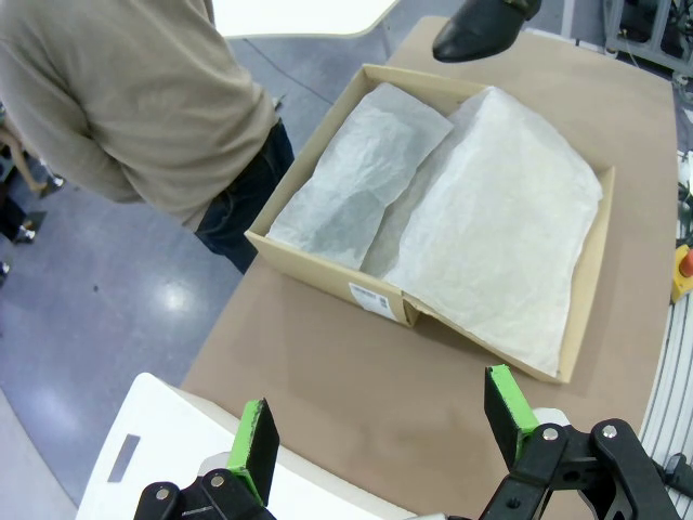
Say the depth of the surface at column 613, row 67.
0.61 m.
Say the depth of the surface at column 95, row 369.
1.73 m.
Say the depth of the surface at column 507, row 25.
0.48 m.
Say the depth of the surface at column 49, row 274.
2.14 m.
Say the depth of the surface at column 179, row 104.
0.55 m.
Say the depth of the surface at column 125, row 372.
1.69 m.
